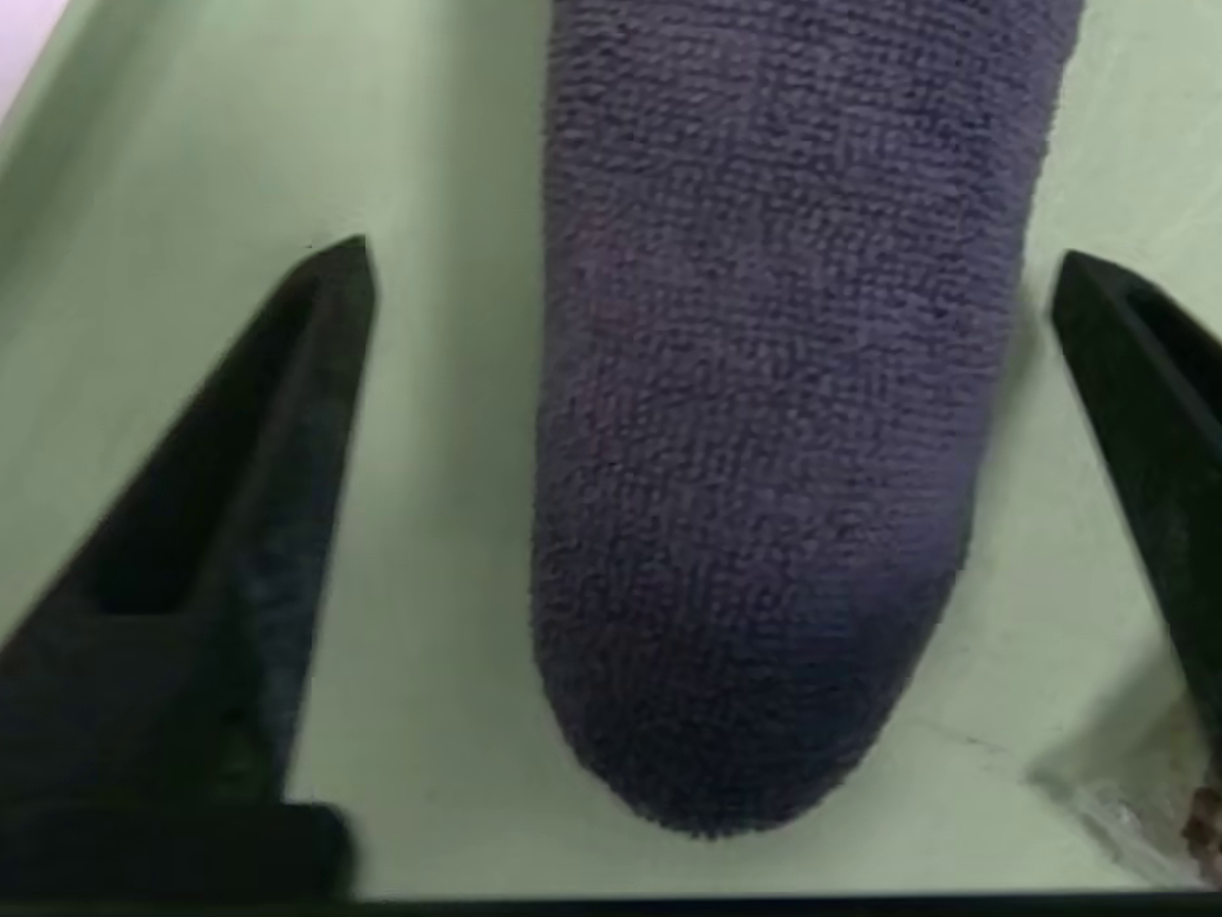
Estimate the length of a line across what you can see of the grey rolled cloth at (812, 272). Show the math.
True size ≈ 4.4 cm
Opposite edges: (545, 267), (1020, 276)
Size in the image = √((1020 − 545)² + (276 − 267)²) = 475 px
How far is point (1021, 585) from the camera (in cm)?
14.1
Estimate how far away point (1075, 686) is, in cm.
14.3
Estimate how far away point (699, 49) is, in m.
0.089
